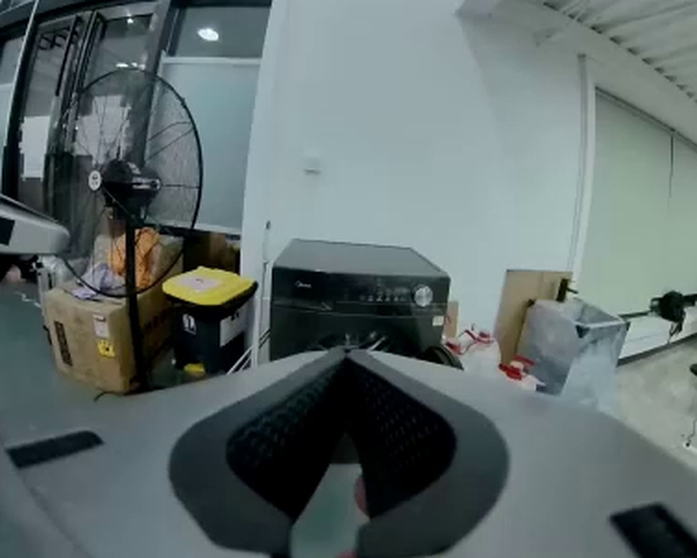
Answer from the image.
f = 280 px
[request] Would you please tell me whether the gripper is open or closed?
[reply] Closed at the tips
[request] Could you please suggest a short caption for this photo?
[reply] Black appliance against a white wall
[request] Camera-to-point (378, 21) range (m)?
[reply] 1.16 m.
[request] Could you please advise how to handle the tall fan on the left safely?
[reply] Switch it off and hold it by its pole, keeping fingers clear of the wire guard.
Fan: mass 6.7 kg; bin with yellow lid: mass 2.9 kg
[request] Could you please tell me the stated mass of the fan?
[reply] 6.7 kg
[request] Is the machine at pixel (357, 289) nearer to the camera than point (514, 339), or the other way round?
[reply] The machine at pixel (357, 289).
